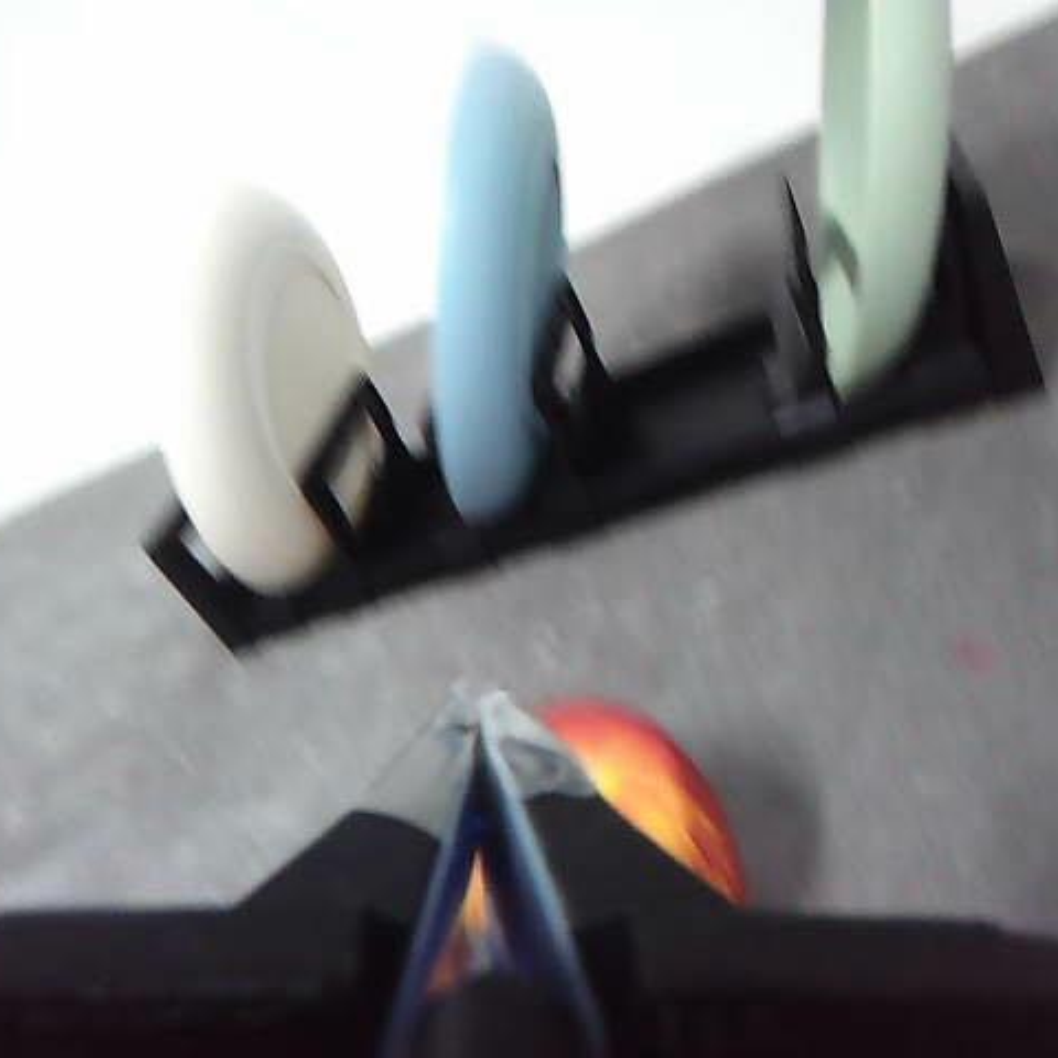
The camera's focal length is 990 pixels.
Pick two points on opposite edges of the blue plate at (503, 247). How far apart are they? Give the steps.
Real size ~ 18.7 cm
Edges: (479, 522), (519, 60)
Size in the image = sqrt((519 - 479)**2 + (522 - 60)**2) = 464 px
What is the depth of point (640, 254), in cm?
70.3
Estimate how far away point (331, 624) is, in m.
0.515
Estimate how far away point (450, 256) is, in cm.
35.1
